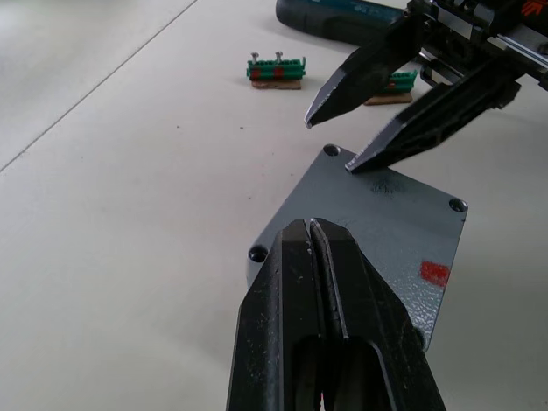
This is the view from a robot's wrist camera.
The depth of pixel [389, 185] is 15 cm.
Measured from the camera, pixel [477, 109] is 14 cm away.
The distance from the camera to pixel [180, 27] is 34 cm.
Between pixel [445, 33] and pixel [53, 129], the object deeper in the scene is pixel [53, 129].
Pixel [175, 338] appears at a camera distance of 17 cm.
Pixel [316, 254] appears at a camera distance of 8 cm.
